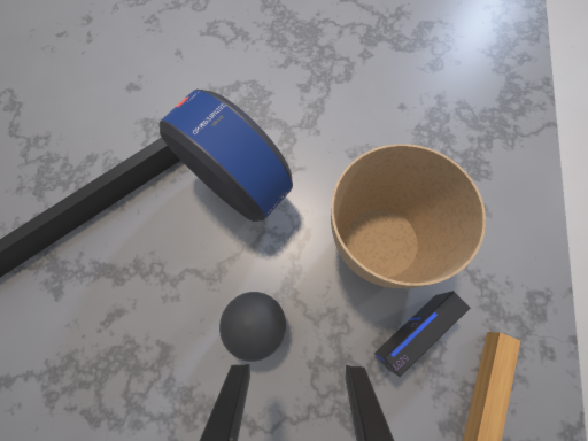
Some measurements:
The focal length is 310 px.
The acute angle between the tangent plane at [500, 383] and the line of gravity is 90°.
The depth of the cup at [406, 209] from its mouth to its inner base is 0.065 m.
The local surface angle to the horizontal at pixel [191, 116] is 12°.
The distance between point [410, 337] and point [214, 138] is 0.148 m.
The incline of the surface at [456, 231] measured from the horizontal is 83°.
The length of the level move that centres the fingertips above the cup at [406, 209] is 0.091 m.
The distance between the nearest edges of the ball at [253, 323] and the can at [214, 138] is 0.044 m.
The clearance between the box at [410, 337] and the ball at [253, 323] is 0.056 m.
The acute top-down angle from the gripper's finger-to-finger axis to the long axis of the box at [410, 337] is 40°.
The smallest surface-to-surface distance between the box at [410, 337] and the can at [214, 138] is 0.103 m.
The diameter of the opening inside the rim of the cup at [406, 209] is 0.072 m.
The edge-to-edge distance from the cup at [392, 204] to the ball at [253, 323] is 0.047 m.
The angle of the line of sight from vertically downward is 19°.
